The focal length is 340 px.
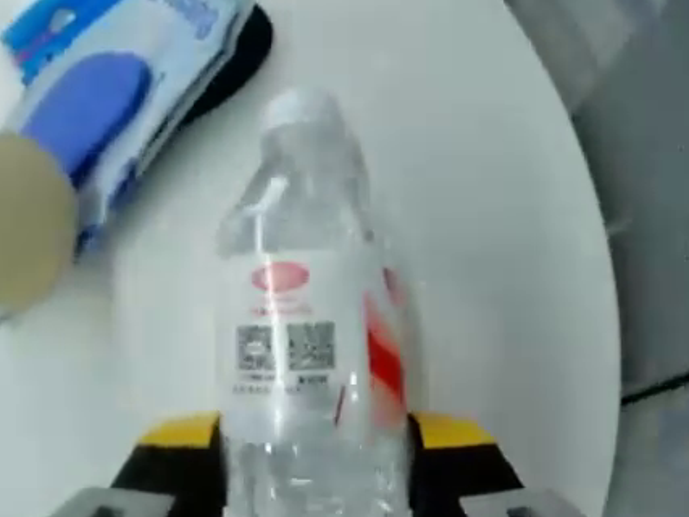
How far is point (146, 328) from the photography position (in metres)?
0.132

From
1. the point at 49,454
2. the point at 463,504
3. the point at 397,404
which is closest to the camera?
the point at 463,504

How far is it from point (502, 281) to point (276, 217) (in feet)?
0.350

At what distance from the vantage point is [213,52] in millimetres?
118

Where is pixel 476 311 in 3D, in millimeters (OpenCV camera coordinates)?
(58, 22, 140)

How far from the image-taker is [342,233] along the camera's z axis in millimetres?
87

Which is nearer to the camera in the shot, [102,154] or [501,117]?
[102,154]

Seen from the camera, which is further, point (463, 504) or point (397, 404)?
point (397, 404)

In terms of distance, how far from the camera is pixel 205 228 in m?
0.141

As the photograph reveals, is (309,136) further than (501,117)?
No

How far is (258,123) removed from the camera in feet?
0.496

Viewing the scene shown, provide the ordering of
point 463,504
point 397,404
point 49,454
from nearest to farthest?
point 463,504 → point 397,404 → point 49,454

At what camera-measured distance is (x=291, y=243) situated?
0.276 ft

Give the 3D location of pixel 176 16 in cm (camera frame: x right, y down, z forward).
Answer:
(-8.0, -12.3, 12.5)

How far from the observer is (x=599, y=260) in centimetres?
14.7

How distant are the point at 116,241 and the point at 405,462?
0.153m

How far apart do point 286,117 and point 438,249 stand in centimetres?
8.2

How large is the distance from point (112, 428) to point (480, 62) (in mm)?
276

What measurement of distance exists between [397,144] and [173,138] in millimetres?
109

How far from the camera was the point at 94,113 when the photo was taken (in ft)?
0.400

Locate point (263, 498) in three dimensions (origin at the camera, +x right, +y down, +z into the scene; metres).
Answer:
(-0.019, 0.062, 0.071)

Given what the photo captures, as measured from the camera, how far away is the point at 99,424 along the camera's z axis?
12.1 centimetres

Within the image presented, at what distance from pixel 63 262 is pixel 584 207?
0.838ft
